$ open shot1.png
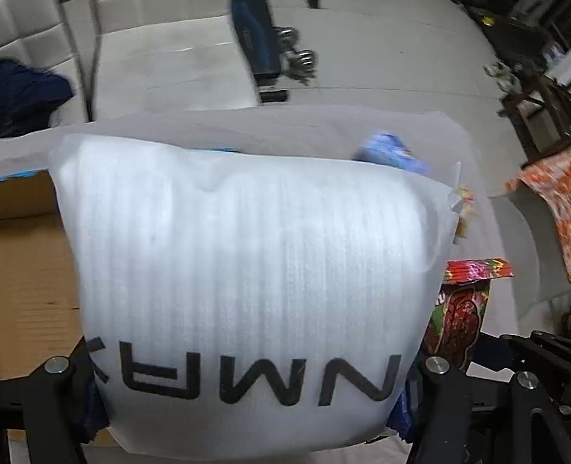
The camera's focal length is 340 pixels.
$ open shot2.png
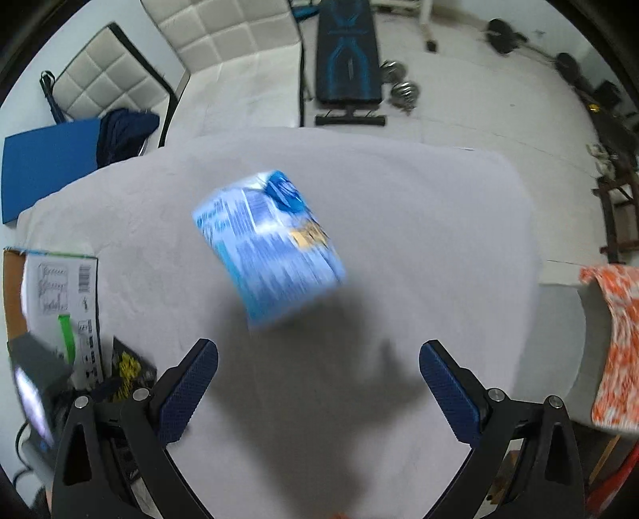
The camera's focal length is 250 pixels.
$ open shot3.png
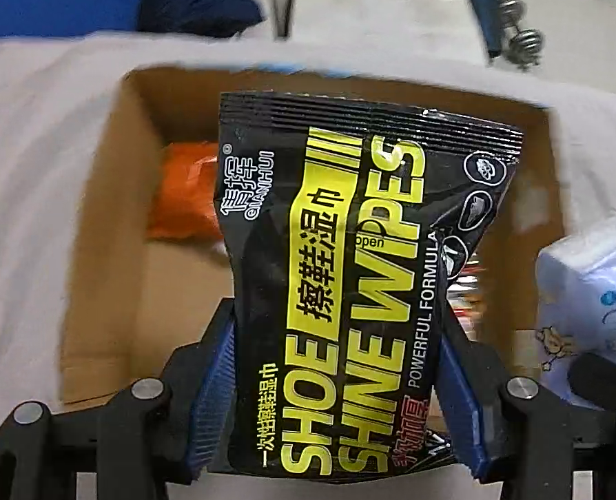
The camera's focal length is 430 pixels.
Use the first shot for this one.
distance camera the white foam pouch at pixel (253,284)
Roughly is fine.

Somewhere near 3 in.

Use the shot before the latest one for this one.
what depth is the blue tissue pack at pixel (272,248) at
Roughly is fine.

5 in, roughly.

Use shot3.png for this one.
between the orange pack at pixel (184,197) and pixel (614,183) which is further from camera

Pixel (614,183), I'd say.

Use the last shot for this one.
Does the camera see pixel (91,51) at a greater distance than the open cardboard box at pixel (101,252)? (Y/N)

Y

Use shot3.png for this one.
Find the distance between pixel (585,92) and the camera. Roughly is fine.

Looks like 15 in.

